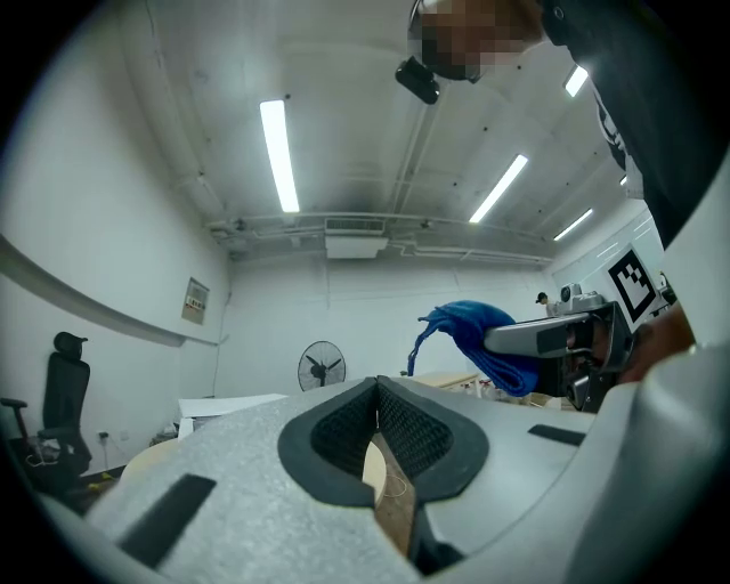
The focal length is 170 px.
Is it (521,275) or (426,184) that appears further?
(521,275)

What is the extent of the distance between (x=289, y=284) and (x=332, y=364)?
148.1 cm

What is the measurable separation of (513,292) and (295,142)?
519.5cm

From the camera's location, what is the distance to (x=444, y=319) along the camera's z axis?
16.6 centimetres

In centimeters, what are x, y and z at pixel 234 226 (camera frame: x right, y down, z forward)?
(-176.0, -85.3, 182.2)

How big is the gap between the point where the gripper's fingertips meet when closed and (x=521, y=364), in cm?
12.6

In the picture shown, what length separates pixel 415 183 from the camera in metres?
2.387

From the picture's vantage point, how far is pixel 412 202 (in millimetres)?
2742

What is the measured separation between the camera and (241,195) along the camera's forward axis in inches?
72.98

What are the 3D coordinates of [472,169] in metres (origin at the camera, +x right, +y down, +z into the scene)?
(1.643, -1.979, 2.197)

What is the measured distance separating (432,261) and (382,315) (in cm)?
162.0

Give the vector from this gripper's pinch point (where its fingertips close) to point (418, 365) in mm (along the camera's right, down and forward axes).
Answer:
(749, 1119, 2475)

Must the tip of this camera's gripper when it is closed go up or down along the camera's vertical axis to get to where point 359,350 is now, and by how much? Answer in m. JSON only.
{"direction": "down", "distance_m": 0.833}

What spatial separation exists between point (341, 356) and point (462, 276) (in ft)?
9.527

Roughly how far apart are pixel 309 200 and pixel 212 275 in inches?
74.17

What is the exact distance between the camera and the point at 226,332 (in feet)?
7.250

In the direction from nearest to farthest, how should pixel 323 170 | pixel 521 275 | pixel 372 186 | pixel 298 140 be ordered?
1. pixel 298 140
2. pixel 323 170
3. pixel 372 186
4. pixel 521 275

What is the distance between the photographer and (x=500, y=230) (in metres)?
3.479

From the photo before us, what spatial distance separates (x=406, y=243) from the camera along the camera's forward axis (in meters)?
2.800

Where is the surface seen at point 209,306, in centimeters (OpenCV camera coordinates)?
(-235.3, 20.6, 198.6)

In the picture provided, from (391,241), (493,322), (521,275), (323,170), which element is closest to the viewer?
(493,322)

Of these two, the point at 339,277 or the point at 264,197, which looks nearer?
the point at 264,197

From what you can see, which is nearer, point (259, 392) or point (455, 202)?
point (259, 392)

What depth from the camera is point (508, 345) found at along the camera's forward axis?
0.412 ft

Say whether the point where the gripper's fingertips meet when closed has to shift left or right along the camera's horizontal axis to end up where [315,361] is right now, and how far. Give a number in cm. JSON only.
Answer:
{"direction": "left", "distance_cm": 68.6}

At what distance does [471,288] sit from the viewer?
3.377m

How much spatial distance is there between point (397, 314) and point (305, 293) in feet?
5.125
